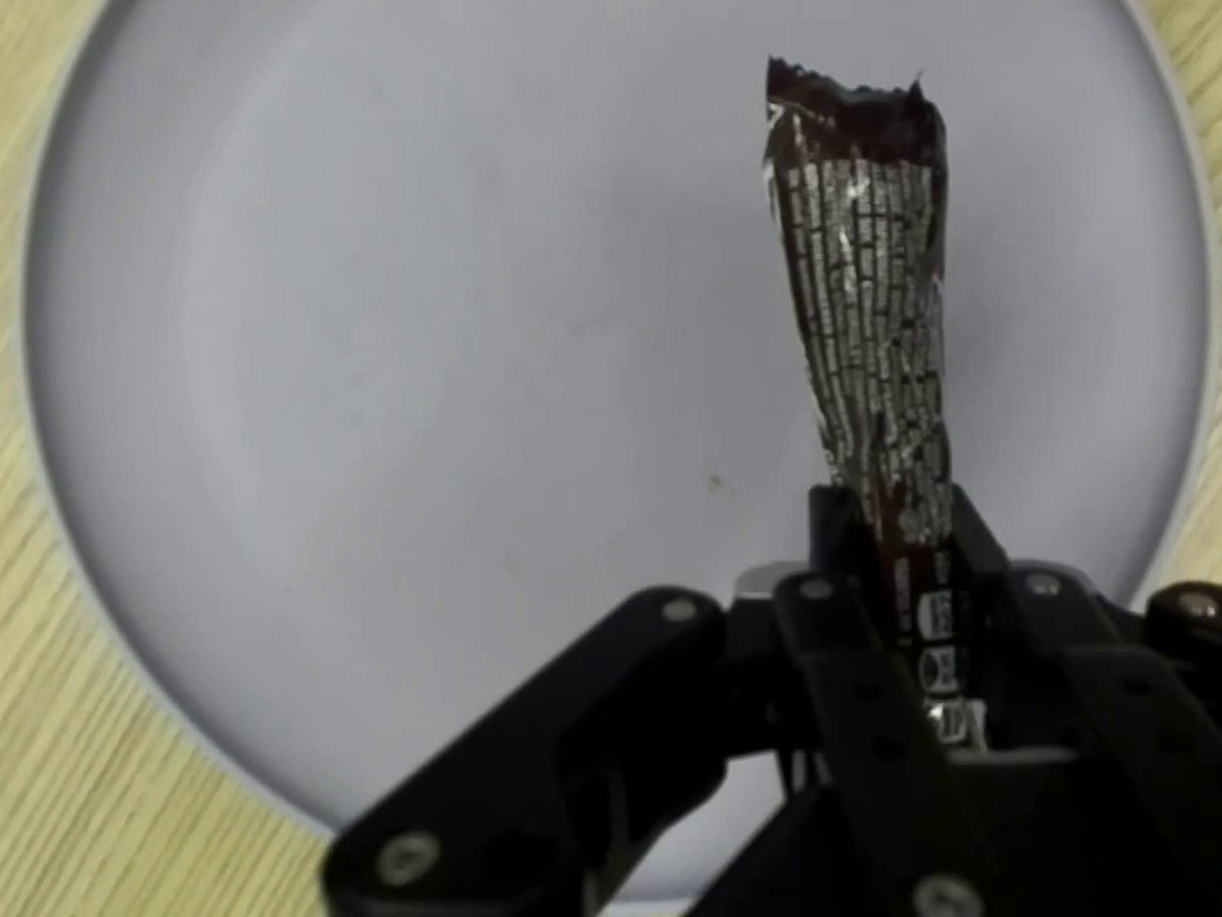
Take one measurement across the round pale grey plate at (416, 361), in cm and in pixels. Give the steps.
Real size: about 26.8 cm
Opposite edges: (33, 413), (1203, 413)
Apparent size = 1203 - 33 = 1170 px
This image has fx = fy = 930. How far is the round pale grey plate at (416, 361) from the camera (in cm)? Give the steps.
Depth = focal length * real size / apparent size = 930 * 26.8 / 1170 = 21.3 cm
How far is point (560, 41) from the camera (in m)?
0.220
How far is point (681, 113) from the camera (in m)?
0.220
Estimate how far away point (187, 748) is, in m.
0.223
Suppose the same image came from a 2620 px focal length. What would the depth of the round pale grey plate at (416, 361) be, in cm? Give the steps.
Depth = focal length * real size / apparent size = 2620 * 26.8 / 1170 = 60.0 cm
